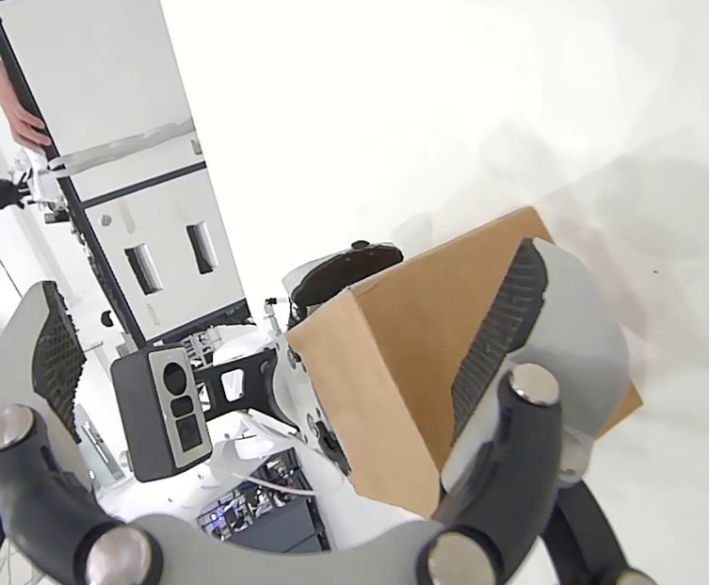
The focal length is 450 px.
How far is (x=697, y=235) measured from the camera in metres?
0.129

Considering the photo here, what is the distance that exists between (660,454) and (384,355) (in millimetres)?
109

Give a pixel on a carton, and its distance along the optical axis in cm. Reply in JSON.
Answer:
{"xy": [405, 361], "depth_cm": 15.2}

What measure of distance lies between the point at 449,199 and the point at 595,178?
77 mm

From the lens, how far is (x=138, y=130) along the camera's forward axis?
740mm

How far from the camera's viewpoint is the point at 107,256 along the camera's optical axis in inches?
32.85

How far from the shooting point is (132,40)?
0.671 meters

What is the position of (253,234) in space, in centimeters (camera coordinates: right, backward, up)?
(-13.1, -54.5, 6.8)

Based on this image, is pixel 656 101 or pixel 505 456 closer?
pixel 505 456

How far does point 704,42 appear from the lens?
10.7 centimetres

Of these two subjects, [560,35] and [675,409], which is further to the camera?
[675,409]

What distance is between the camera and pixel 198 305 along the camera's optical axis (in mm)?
1006

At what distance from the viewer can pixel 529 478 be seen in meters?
0.071

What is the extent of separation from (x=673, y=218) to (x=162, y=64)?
2.644 feet

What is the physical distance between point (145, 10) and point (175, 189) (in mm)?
314

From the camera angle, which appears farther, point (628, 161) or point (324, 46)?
point (324, 46)

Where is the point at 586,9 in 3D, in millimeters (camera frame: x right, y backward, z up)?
(65, -127, 79)

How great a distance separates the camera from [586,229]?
0.161 m
